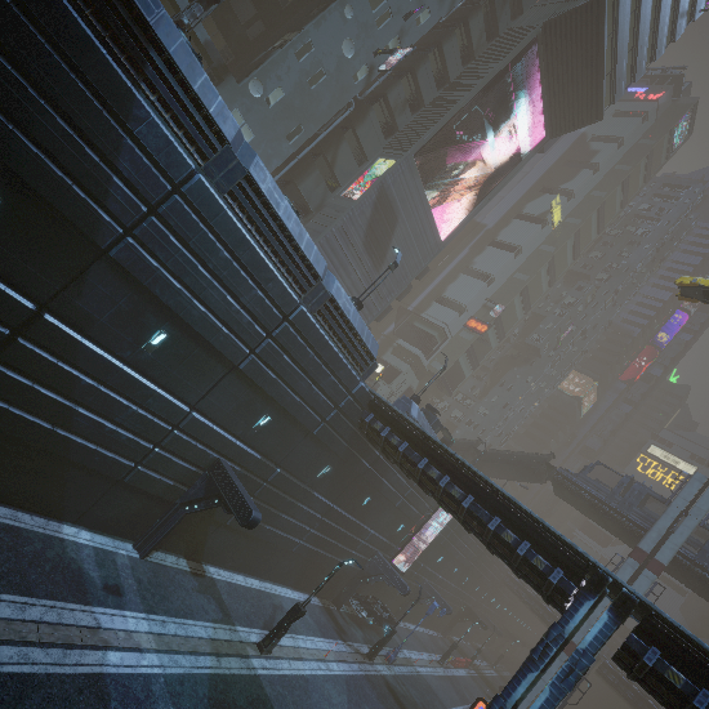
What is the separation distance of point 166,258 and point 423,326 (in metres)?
48.7

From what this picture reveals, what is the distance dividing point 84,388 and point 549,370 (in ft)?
235

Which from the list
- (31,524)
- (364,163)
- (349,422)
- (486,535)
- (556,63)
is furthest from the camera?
(556,63)

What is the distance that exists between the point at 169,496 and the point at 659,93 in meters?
86.1

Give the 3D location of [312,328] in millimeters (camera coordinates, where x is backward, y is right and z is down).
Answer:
(-17644, -1793, -1067)

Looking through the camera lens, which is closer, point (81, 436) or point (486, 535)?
point (81, 436)

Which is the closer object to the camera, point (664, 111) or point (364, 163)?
point (364, 163)

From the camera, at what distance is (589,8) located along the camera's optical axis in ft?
105

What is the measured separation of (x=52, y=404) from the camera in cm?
1270

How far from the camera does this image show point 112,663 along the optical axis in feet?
37.4

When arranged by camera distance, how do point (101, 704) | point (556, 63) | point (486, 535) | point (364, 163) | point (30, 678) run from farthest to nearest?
point (556, 63) → point (364, 163) → point (486, 535) → point (101, 704) → point (30, 678)

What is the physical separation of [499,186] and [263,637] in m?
38.5

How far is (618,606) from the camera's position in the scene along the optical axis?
514 inches

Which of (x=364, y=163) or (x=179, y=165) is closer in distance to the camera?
(x=179, y=165)

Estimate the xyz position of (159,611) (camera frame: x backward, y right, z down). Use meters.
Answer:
(-14.63, -7.19, 9.49)

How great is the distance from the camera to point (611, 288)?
7266 centimetres

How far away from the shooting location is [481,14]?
1302 inches

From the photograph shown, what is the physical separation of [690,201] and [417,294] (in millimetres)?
56050

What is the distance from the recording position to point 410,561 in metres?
34.8

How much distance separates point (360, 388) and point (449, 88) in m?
26.5

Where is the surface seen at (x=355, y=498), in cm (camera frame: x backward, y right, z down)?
(-2570, 3, 919)

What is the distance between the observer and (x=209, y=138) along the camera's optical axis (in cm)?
1287

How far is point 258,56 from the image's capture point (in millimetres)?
26064
